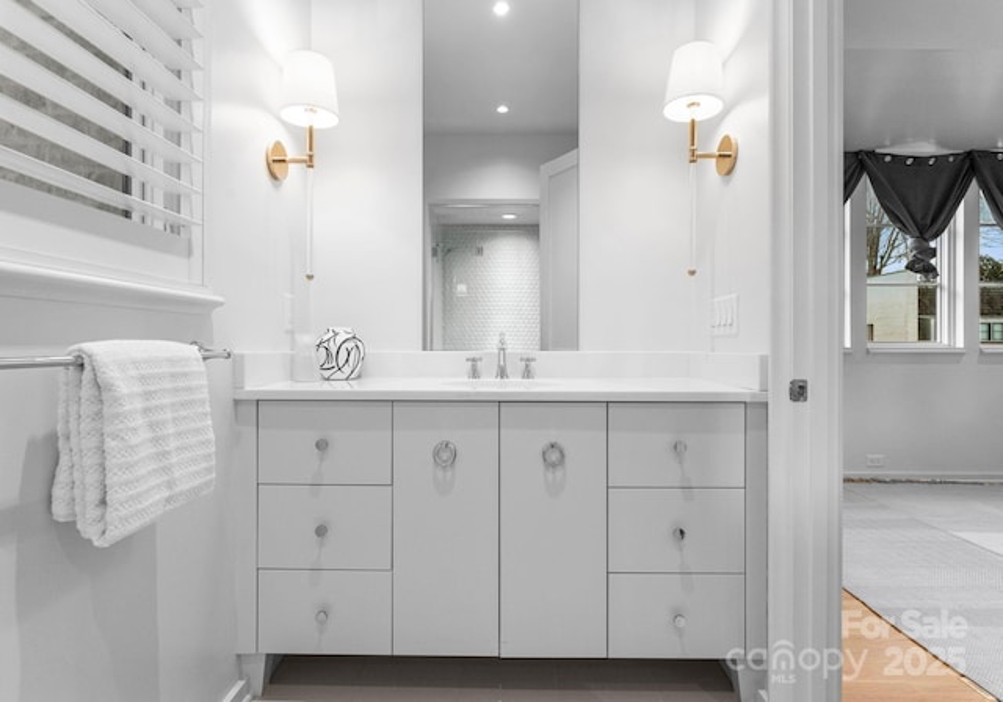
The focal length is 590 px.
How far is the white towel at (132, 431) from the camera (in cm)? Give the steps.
Edge pixels: (107, 340), (107, 547)
Real size ≈ 31.7 cm
Size in the image = 547 - 340 = 207 px
Depth = focal length * real size / size in the image = 590 * 31.7 / 207 = 90.4 cm
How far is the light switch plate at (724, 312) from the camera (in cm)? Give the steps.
Edge pixels: (724, 295), (724, 336)
Real size ≈ 12.5 cm
Size in the image = 336 - 295 = 41 px
Depth = focal length * real size / size in the image = 590 * 12.5 / 41 = 179.9 cm
